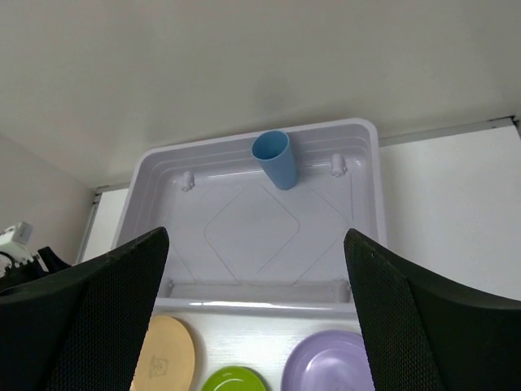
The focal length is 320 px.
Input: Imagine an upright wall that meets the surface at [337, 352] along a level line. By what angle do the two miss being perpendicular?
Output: Approx. 1 degree
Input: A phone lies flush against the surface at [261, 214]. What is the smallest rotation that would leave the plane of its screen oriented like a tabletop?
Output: Approx. 0 degrees
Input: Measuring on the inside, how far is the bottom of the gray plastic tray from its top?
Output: Approx. 10.8 cm
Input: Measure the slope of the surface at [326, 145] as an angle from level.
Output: Approx. 83 degrees
